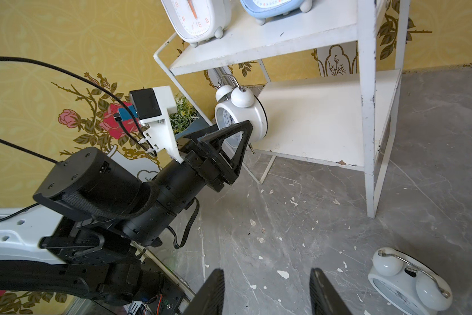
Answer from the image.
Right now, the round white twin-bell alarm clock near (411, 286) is twenty-five centimetres from the gripper tips.
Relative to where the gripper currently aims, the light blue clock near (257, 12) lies one centimetre left and fourteen centimetres up.
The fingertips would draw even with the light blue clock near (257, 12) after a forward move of nineteen centimetres.
